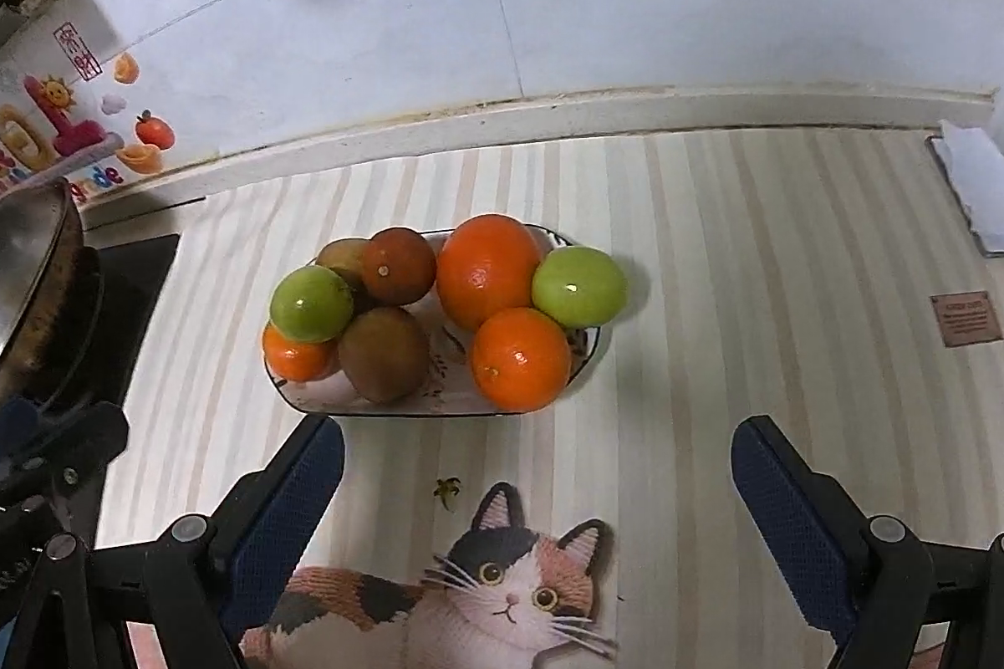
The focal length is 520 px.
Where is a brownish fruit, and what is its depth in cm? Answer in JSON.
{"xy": [383, 349], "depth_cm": 33.3}
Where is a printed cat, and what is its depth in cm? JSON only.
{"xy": [513, 594], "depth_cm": 29.0}
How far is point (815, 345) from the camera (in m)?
0.346
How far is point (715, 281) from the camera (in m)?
0.389
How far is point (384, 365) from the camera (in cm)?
33.1
